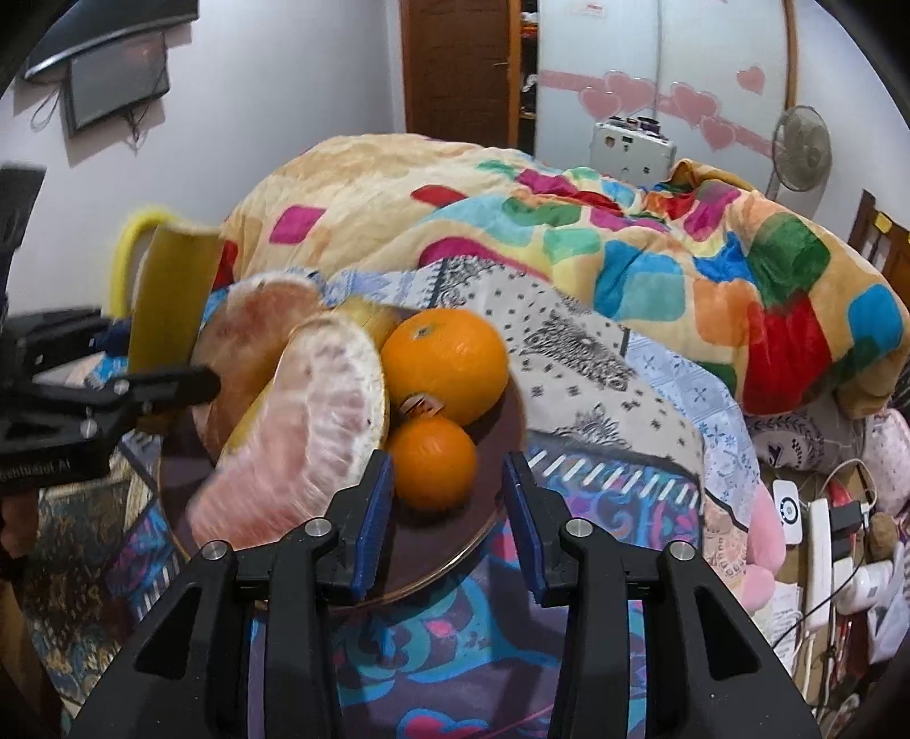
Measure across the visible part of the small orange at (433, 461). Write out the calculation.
Actual size ≈ 3.7 cm
Endpoints: (424, 416), (443, 510)
Size in pixels = √((443 − 424)² + (510 − 416)²) = 96 px
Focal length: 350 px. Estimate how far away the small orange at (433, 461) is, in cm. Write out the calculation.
Depth = focal length × actual size ÷ size in pixels = 350 × 3.7 ÷ 96 = 13.5 cm
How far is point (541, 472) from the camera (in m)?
0.158
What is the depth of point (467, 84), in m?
1.793
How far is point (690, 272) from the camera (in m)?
0.363
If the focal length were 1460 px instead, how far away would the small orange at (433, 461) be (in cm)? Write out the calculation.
Depth = focal length × actual size ÷ size in pixels = 1460 × 3.7 ÷ 96 = 56.3 cm
